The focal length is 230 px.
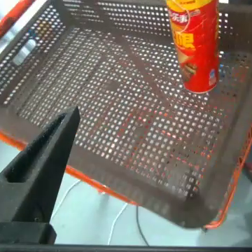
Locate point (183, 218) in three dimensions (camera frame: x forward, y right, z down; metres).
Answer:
(0.252, 0.065, 0.104)

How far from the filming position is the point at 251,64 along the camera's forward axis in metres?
0.390

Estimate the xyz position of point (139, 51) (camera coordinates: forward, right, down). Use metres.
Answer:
(0.499, 0.031, -0.162)

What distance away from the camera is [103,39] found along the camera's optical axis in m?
0.554

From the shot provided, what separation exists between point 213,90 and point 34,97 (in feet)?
1.261

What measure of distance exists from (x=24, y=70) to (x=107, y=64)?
20.6cm

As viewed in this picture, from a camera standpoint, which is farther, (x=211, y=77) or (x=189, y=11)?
(x=211, y=77)

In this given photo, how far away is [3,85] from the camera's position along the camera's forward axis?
54.1cm

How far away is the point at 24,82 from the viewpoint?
0.565 metres

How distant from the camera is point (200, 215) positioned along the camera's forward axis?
0.245 metres

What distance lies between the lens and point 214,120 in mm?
367

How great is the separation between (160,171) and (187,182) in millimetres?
44

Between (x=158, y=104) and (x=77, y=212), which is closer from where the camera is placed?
(x=158, y=104)

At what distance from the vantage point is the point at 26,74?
1.871 feet

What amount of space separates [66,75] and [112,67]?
11.1 centimetres

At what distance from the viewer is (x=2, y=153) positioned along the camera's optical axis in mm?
1602

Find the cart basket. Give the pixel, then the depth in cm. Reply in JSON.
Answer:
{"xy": [87, 104], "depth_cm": 47.6}

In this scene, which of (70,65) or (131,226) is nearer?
(70,65)
